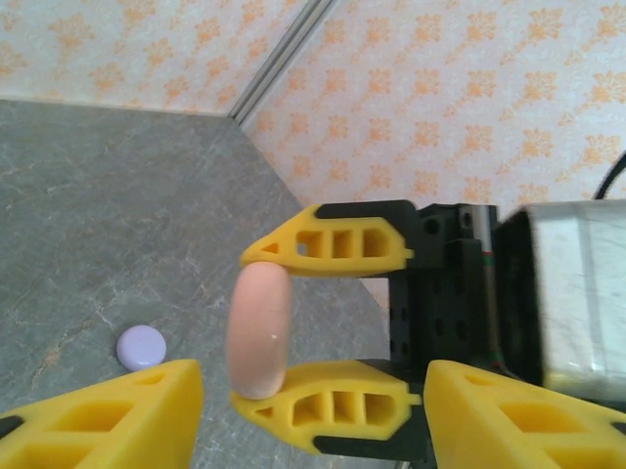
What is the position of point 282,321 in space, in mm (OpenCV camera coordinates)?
(-9, 29, 129)

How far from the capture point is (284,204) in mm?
791

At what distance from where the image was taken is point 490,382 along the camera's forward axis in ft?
0.248

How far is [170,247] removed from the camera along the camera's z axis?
525 mm

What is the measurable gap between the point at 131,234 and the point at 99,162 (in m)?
0.124

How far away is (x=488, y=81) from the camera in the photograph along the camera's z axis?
2.192ft

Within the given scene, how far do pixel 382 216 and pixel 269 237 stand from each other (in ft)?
0.142

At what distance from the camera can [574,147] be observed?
629 mm

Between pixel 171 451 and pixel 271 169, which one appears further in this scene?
pixel 271 169

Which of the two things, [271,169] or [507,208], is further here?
[271,169]

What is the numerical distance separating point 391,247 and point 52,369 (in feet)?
1.162

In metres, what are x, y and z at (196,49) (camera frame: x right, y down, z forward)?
(-0.200, -0.332, 0.681)

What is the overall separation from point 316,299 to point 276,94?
0.486 meters

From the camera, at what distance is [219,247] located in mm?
588

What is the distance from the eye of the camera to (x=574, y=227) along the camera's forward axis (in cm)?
8.2

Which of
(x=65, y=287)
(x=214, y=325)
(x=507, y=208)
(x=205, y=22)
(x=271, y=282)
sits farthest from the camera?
(x=507, y=208)

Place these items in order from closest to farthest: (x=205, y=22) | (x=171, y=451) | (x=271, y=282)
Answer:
(x=171, y=451), (x=271, y=282), (x=205, y=22)

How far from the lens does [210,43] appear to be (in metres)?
0.693

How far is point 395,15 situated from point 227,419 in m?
0.730

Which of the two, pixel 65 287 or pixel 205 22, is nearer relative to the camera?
pixel 65 287

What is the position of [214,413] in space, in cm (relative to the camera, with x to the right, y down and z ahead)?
(-10.3, 19.6, 42.1)

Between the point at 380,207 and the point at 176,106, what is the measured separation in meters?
0.732

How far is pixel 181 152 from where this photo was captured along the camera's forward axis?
67.1 centimetres
